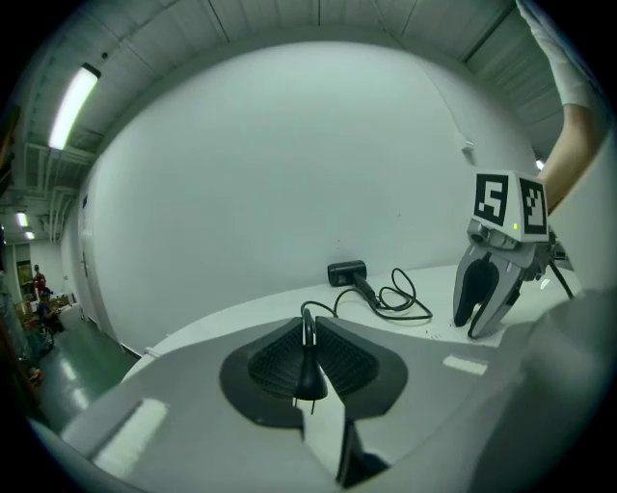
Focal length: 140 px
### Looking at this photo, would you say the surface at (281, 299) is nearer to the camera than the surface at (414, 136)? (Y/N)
Y

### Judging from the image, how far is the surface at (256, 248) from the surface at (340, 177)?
39.9 centimeters

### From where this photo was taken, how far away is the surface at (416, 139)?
45.1 centimeters

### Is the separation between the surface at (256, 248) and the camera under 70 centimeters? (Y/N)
Y

